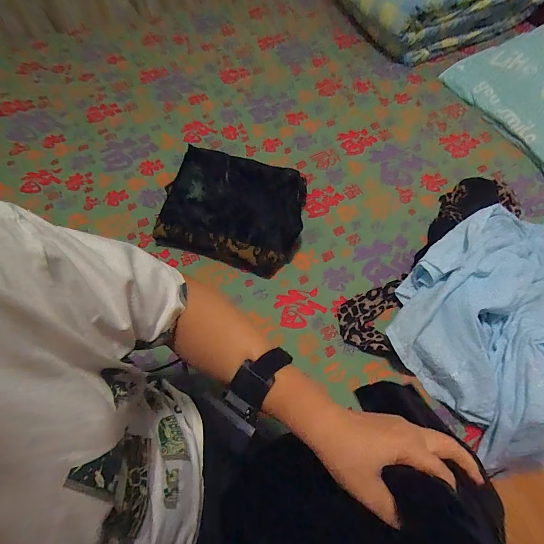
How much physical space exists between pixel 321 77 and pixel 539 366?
923 mm

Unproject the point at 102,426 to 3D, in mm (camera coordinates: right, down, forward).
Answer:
(-127, 115, 242)

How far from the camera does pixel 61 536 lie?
21.2cm

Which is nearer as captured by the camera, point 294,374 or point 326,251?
point 294,374

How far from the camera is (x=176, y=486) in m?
0.366

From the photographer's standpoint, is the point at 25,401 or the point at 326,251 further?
the point at 326,251

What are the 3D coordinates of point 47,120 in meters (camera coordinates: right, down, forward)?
(-0.695, -0.471, 1.005)

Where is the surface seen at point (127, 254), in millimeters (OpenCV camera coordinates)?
(-130, -16, 291)

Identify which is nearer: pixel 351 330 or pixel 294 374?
pixel 294 374

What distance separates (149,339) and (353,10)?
57.48 inches

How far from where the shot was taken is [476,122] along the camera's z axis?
3.017 feet

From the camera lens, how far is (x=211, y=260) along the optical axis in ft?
2.340

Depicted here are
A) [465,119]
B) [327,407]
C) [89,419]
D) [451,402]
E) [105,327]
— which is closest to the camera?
[89,419]

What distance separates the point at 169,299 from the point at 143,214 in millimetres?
559

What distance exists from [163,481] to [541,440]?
564 millimetres

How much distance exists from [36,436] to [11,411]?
0.021 metres

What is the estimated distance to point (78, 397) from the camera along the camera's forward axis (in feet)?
0.745

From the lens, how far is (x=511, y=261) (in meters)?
0.599

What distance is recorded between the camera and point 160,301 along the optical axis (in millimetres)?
306

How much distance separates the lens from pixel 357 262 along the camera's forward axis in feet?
2.356

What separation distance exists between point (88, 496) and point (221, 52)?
1.235m

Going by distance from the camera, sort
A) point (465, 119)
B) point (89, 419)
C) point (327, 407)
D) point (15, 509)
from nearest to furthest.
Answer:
point (15, 509) < point (89, 419) < point (327, 407) < point (465, 119)

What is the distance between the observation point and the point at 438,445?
288 mm
